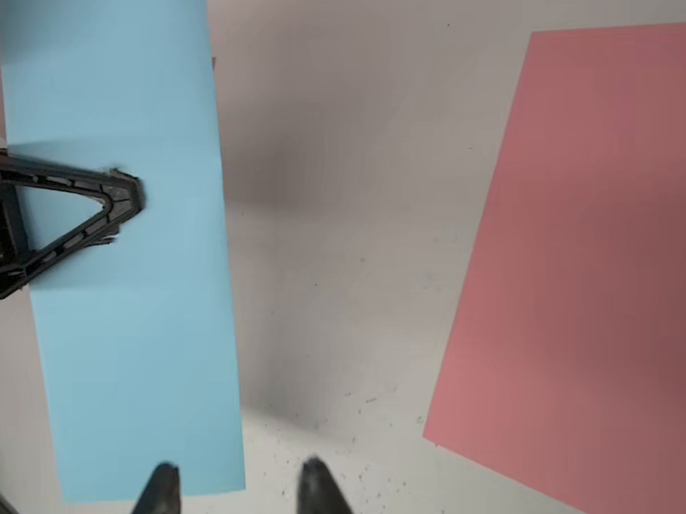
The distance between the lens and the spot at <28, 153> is 20.7 centimeters.
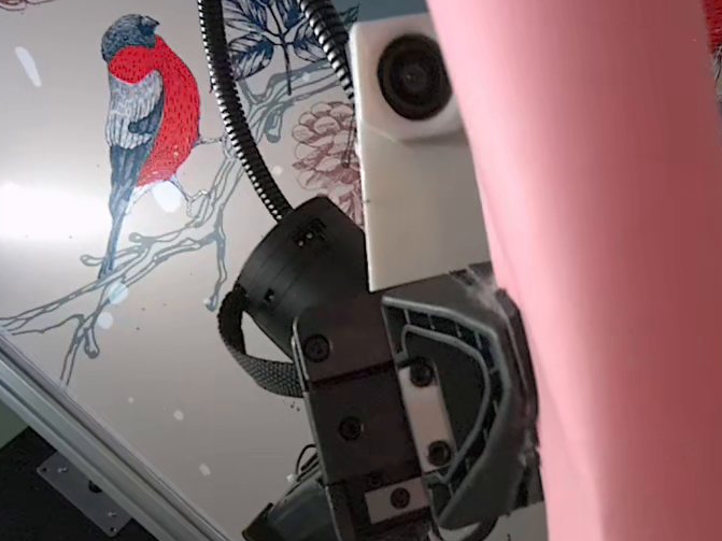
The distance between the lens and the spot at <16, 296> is 87.1 centimeters.
